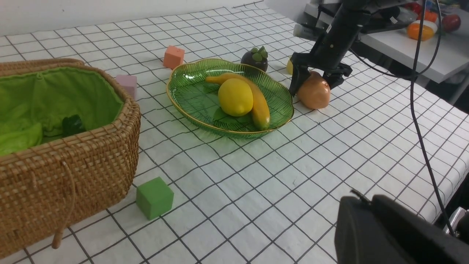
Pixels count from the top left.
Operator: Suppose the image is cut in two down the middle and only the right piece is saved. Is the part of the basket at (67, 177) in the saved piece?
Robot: no
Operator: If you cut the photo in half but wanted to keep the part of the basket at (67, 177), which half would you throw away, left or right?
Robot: right
